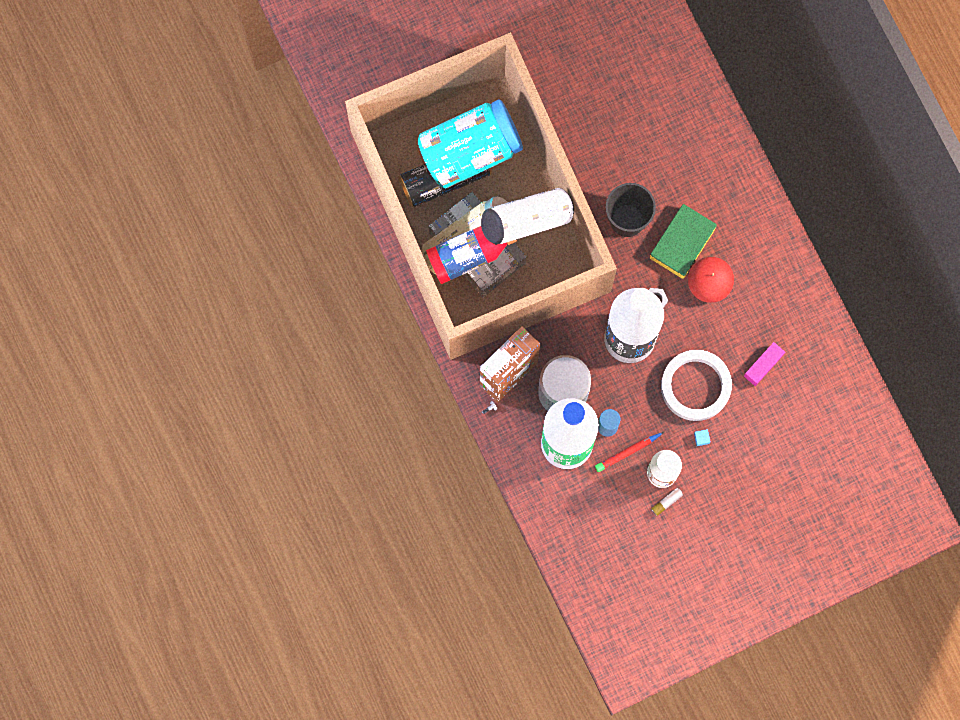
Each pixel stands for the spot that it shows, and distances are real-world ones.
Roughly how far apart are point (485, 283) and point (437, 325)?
9.4cm

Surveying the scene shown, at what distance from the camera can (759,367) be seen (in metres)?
3.977

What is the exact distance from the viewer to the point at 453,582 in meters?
4.776

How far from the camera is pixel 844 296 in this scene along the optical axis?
480.4cm

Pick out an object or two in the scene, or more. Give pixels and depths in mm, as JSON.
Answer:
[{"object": "jar", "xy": [469, 143], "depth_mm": 3905}, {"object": "marker", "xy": [626, 452], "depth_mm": 3972}]

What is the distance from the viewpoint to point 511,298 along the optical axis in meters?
4.020

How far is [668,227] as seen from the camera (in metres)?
4.014

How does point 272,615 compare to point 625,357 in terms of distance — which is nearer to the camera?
point 625,357

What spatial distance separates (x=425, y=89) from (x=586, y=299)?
389mm

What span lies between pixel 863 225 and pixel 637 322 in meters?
0.777

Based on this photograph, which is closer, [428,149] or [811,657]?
[428,149]

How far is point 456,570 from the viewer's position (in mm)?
4779

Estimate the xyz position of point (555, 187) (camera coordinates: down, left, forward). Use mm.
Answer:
(-258, -113, 4041)

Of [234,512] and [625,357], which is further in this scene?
[234,512]

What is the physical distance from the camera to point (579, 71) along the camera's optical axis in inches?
160.71

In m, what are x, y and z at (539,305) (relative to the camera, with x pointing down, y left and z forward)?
(-0.078, -0.085, 3.881)

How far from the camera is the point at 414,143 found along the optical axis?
13.320 feet

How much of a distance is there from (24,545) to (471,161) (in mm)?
1330
